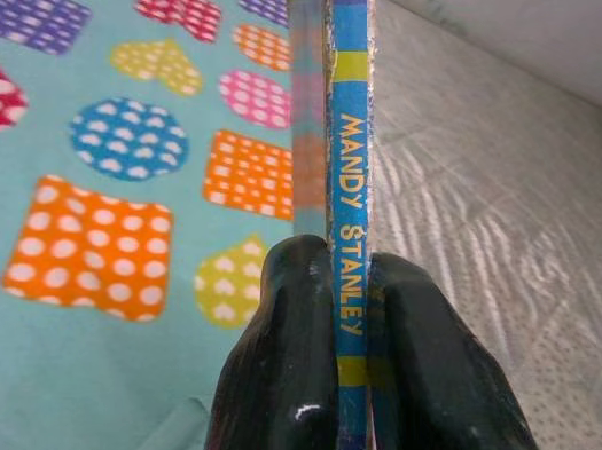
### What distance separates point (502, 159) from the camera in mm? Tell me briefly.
About 972 millimetres from the camera.

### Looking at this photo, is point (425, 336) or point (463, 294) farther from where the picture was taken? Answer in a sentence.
I think point (463, 294).

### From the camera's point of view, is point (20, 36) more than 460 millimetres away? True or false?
true

